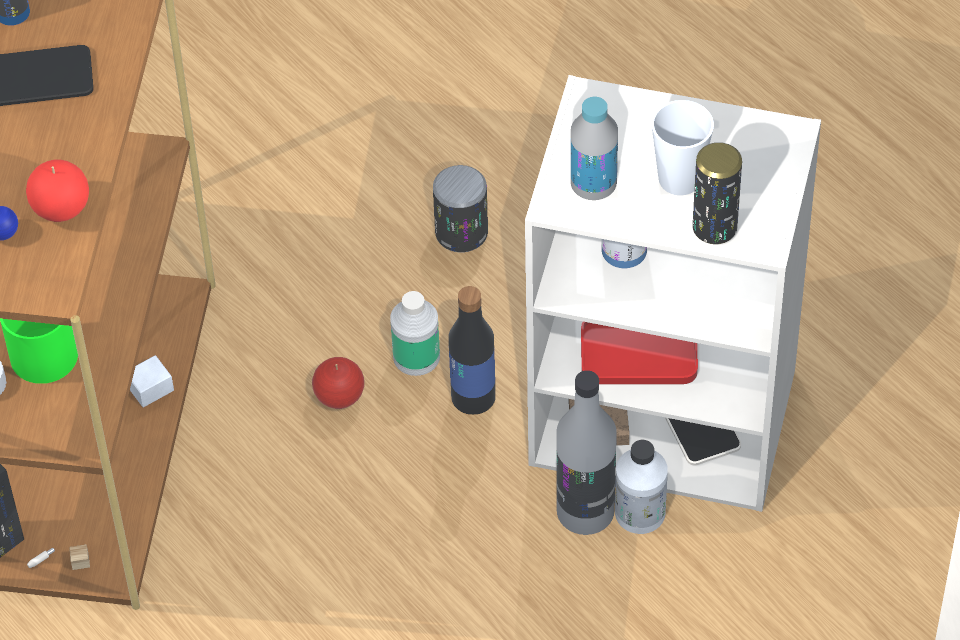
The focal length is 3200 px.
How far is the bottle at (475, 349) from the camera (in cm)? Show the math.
Real size ≈ 5.9 cm
Endpoints: (449, 351), (493, 349)
Apparent size = sqrt((493 - 449)^2 + (351 - 349)^2) = 44 px
Depth = focal length * real size / apparent size = 3200 * 5.9 / 44 = 429.1 cm
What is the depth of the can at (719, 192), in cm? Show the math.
Real size ≈ 5.2 cm
Endpoints: (694, 191), (739, 194)
Apparent size = sqrt((739 - 694)^2 + (194 - 191)^2) = 45 px
Depth = focal length * real size / apparent size = 3200 * 5.2 / 45 = 369.8 cm
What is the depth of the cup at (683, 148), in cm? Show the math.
Real size ≈ 11.4 cm
Endpoints: (683, 100), (683, 194)
Apparent size = 194 - 100 = 94 px
Depth = focal length * real size / apparent size = 3200 * 11.4 / 94 = 388.1 cm
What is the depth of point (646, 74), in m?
4.62
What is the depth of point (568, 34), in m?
4.67
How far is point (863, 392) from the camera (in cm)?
429.3
